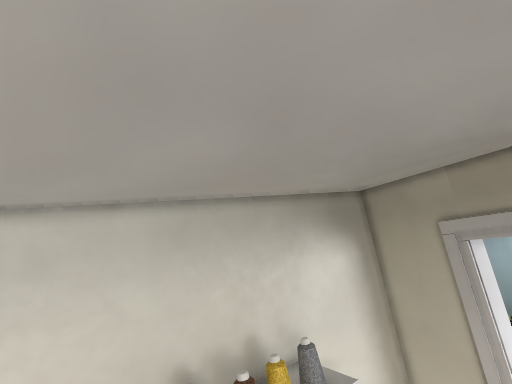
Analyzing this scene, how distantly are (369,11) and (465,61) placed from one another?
0.167 metres

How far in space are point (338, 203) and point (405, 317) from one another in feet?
1.768

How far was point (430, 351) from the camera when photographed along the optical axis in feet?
3.242

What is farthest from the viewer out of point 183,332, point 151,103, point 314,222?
point 314,222

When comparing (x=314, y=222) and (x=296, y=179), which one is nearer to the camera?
(x=296, y=179)

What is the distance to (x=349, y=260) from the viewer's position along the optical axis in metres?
1.045

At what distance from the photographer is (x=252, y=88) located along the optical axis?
0.257 m

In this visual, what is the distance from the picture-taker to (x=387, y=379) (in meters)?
0.992

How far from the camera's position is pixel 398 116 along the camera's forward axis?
1.295 ft

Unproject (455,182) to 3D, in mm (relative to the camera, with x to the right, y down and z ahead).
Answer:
(702, -33, 905)

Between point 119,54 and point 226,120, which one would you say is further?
point 226,120

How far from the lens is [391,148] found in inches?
22.42

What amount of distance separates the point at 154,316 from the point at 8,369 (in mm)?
254

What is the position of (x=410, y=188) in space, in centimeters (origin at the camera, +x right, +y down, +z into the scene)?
(61.7, -1.4, 102.7)

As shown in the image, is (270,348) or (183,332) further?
(270,348)

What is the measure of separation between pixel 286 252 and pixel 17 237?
69.6 cm

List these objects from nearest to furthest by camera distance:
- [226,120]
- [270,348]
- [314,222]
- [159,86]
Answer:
[159,86] < [226,120] < [270,348] < [314,222]

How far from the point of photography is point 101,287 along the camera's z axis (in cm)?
57.0

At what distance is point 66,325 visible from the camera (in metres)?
0.522

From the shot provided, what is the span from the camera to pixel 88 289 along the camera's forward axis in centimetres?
55.7

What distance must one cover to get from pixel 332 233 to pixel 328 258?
104mm

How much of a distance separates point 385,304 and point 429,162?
25.34 inches

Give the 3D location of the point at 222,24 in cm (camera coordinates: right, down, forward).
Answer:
(-2.3, -11.5, 17.7)
